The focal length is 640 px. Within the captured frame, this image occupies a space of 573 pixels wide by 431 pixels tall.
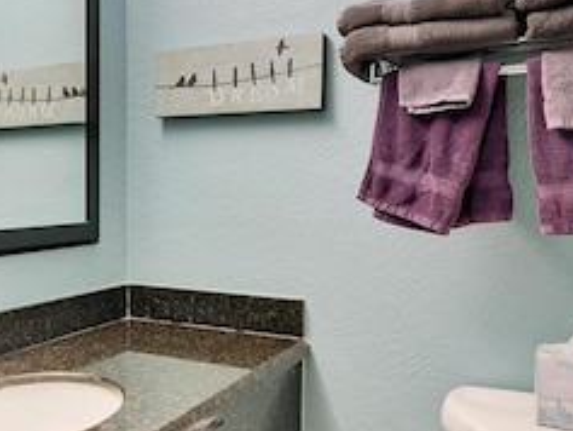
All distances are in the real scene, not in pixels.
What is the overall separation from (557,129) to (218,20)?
87 cm

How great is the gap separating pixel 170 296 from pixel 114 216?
0.27 meters

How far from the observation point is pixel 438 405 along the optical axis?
1.50 metres

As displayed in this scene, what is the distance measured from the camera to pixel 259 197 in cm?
163

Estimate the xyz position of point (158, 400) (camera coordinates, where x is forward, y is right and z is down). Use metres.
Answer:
(1.11, -0.23, 0.32)

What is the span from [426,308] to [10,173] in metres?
1.00

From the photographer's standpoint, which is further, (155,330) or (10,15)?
(155,330)

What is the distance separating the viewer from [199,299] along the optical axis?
1.70 meters

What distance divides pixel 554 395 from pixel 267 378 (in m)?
0.53

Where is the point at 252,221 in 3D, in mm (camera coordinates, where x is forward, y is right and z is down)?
(1640, -102, 13)

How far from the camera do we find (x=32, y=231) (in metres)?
1.43

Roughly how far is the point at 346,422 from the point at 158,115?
0.91 m

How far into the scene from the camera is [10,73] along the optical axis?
4.58 feet

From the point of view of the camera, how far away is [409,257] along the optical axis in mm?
1515

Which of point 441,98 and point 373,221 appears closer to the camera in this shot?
point 441,98

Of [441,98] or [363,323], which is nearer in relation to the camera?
[441,98]

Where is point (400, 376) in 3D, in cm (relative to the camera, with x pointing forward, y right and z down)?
(153, 24, 36)

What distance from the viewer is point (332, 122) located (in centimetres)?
156

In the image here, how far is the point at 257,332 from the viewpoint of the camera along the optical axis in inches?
64.6

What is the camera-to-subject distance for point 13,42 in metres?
1.40

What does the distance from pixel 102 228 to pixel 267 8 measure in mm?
721
